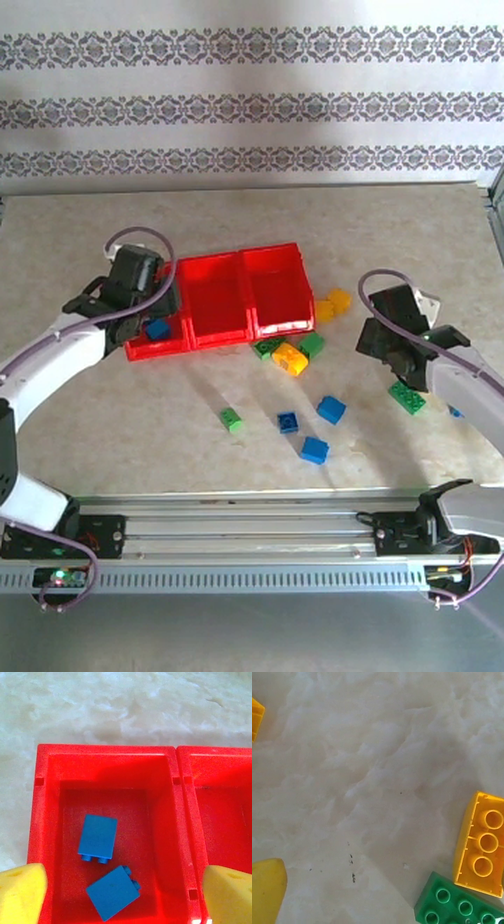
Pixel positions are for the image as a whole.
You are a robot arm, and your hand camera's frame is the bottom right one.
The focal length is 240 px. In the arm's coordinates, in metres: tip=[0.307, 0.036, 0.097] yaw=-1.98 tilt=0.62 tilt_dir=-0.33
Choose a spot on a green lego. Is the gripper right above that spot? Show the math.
Green lego: at (461, 908)
Where the gripper would land: (400, 846)
Error right in the picture ≈ 0.039 m
Error up in the picture ≈ -0.038 m
Picture right, in the arm's axes = (cos(yaw), sin(yaw)) = (cos(-1.98), sin(-1.98)) = (-0.398, -0.917)
Picture up, in the arm's axes = (-sin(yaw), cos(yaw)) = (0.917, -0.398)
Move = error right * picture right + error up * picture up = 0.039 * (-0.398, -0.917) + (-0.038) * (0.917, -0.398) = (-0.050, -0.021) m
Goal = tip + move = (0.307, 0.036) + (-0.050, -0.021) = (0.257, 0.015) m
Length of the move = sqrt((-0.050)^2 + (-0.021)^2) = 0.054 m
Lined up (within 0.02 m)? 0.054 >= 0.02, so no
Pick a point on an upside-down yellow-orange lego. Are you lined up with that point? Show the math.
Upside-down yellow-orange lego: at (487, 843)
Where the gripper would land: (400, 846)
Error right in the picture ≈ 0.059 m
Error up in the picture ≈ 0.004 m
Picture right, in the arm's axes = (cos(yaw), sin(yaw)) = (cos(-1.98), sin(-1.98)) = (-0.398, -0.917)
Picture up, in the arm's axes = (-sin(yaw), cos(yaw)) = (0.917, -0.398)
Move = error right * picture right + error up * picture up = 0.059 * (-0.398, -0.917) + 0.004 * (0.917, -0.398) = (-0.020, -0.056) m
Goal = tip + move = (0.307, 0.036) + (-0.020, -0.056) = (0.287, -0.020) m
Length of the move = sqrt((-0.020)^2 + (-0.056)^2) = 0.059 m
Lined up (within 0.02 m)? 0.059 >= 0.02, so no
